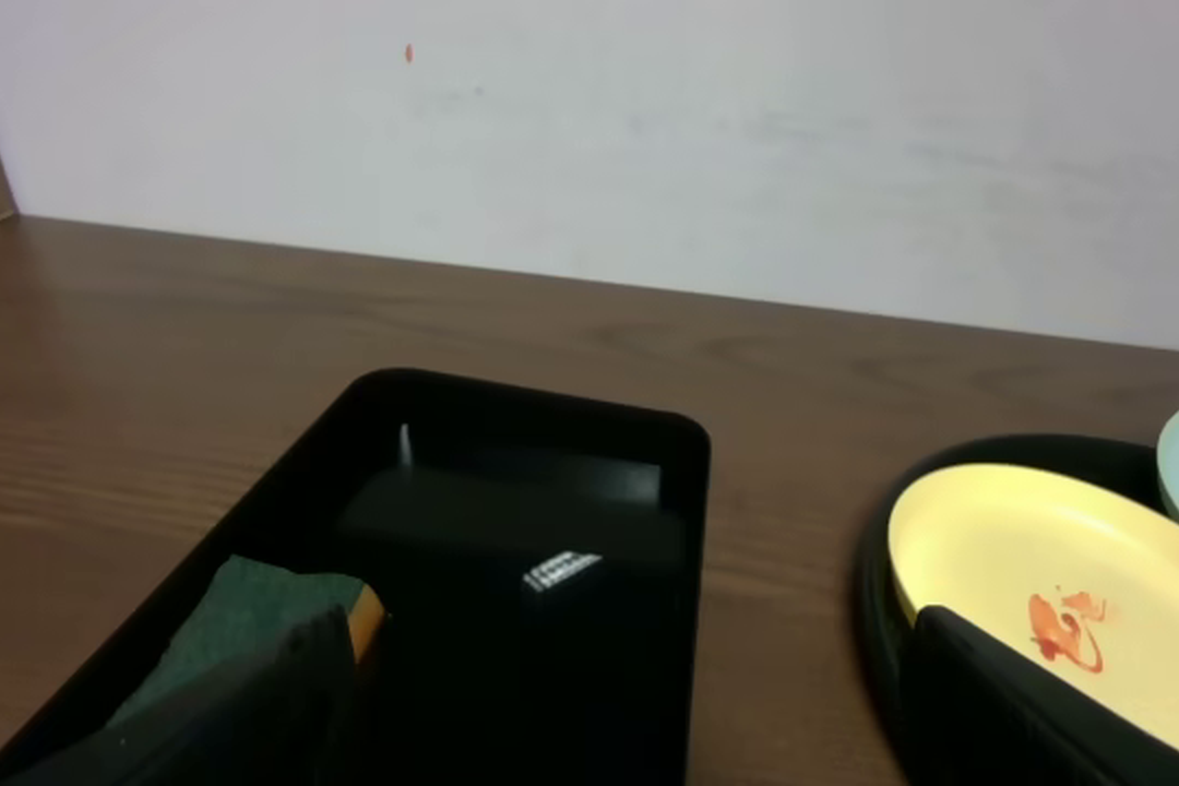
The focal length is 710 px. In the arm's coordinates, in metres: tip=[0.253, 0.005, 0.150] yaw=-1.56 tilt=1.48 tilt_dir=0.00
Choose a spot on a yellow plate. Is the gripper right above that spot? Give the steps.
Yellow plate: pixel (1094, 623)
Spot straight below the gripper: below the picture
Gap right in the picture ≈ 0.234 m
Gap up in the picture ≈ 0.159 m
Picture right, in the arm's axes = (cos(yaw), sin(yaw)) = (cos(-1.56), sin(-1.56)) = (0.011, -1.000)
Picture up, in the arm's axes = (-sin(yaw), cos(yaw)) = (1.000, 0.011)
Move = gap right × picture right + gap up × picture up = 0.234 × (0.011, -1.000) + 0.159 × (1.000, 0.011) = (0.162, -0.232) m
Target = tip + move = (0.253, 0.005) + (0.162, -0.232) = (0.415, -0.227) m
Length of the move = √(0.162² + (-0.232)²) = 0.283 m
Lined up (within 0.02 m)? 0.283 ≥ 0.02, so no
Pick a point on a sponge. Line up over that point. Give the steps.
Sponge: pixel (256, 612)
Spot straight below the gripper: below the picture
Gap right in the picture ≈ -0.117 m
Gap up in the picture ≈ 0.108 m
Picture right, in the arm's axes = (cos(yaw), sin(yaw)) = (cos(-1.56), sin(-1.56)) = (0.011, -1.000)
Picture up, in the arm's axes = (-sin(yaw), cos(yaw)) = (1.000, 0.011)
Move = gap right × picture right + gap up × picture up = -0.117 × (0.011, -1.000) + 0.108 × (1.000, 0.011) = (0.107, 0.118) m
Target = tip + move = (0.253, 0.005) + (0.107, 0.118) = (0.360, 0.123) m
Length of the move = √(0.107² + 0.118²) = 0.159 m
Lined up to begin with (within 0.02 m)? 0.159 ≥ 0.02, so no
